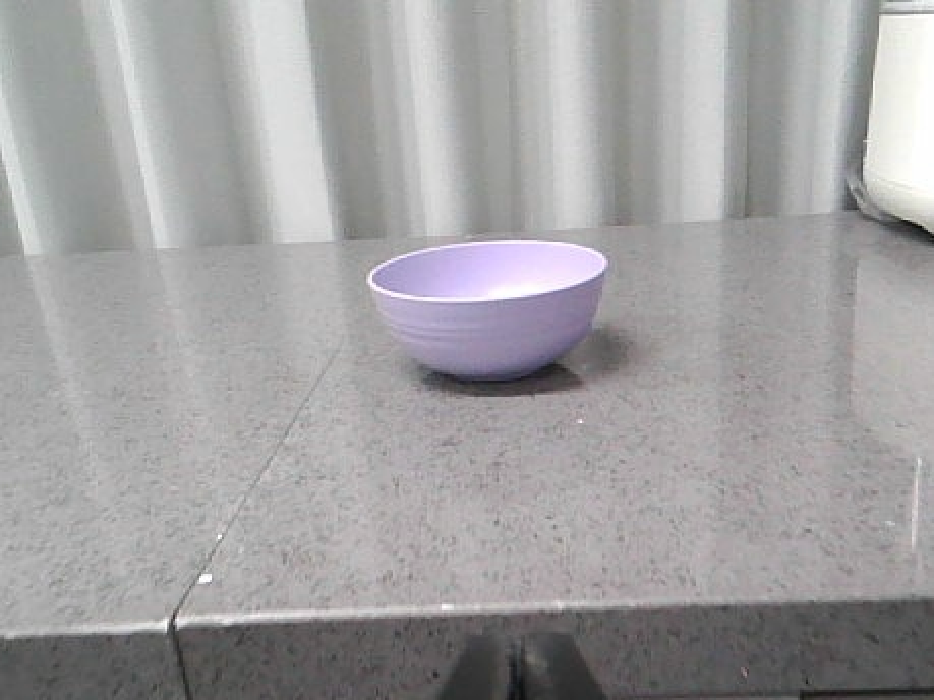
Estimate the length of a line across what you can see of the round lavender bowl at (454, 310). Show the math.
True span ≈ 11.4 cm
Edge pixels: (379, 310), (595, 310)
Apparent span = 595 - 379 = 216 px
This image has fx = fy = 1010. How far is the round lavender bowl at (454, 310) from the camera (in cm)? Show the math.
Distance = focal length · true span / apparent span = 1010 · 11.4 / 216 = 53.3 cm
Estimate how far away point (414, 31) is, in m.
0.869
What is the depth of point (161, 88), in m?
0.904
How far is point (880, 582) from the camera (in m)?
0.350
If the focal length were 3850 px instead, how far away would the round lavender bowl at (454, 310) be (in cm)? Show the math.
Distance = focal length · true span / apparent span = 3850 · 11.4 / 216 = 203.2 cm
